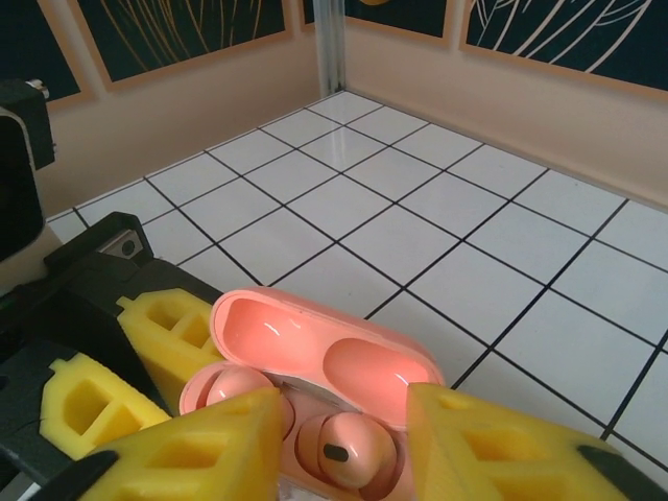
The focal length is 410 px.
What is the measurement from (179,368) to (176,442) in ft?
0.166

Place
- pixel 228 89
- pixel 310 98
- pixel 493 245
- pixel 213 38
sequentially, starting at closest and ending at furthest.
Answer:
pixel 493 245, pixel 213 38, pixel 228 89, pixel 310 98

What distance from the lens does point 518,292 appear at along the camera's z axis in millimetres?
403

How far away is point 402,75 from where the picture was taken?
0.717 m

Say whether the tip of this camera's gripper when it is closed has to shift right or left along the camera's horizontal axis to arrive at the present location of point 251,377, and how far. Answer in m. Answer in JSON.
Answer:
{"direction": "left", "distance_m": 0.021}

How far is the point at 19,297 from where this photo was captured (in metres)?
0.122

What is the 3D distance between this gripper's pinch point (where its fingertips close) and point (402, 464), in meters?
0.021

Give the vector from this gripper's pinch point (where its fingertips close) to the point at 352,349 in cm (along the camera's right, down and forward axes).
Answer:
(0.2, -1.1, 0.7)

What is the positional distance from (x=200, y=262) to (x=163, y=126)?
1.019 ft

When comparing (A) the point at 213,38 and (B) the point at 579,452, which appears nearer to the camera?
(B) the point at 579,452

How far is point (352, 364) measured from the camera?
101mm

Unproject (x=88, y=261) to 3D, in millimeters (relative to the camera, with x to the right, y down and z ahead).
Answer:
(-81, 2, 135)

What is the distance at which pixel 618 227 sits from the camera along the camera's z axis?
1.515ft

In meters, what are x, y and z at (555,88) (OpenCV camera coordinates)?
(0.293, -0.220, 0.539)

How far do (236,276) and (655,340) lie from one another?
398 mm

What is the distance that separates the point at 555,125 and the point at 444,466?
24.22 inches

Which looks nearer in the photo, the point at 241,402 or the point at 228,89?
the point at 241,402

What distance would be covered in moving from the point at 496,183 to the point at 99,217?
0.519 m

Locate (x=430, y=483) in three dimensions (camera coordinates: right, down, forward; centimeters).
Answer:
(1.7, 4.0, 7.2)

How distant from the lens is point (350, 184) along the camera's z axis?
1.817 feet

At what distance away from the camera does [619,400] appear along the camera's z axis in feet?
1.048

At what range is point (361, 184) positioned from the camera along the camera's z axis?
21.74 inches

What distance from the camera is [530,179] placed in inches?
21.19

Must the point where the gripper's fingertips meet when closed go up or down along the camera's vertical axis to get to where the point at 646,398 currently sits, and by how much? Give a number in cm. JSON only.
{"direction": "down", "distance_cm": 7.8}

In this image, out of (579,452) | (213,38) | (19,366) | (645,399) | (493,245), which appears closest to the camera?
(579,452)

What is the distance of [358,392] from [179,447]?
0.044m

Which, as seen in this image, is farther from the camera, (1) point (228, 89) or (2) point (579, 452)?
(1) point (228, 89)
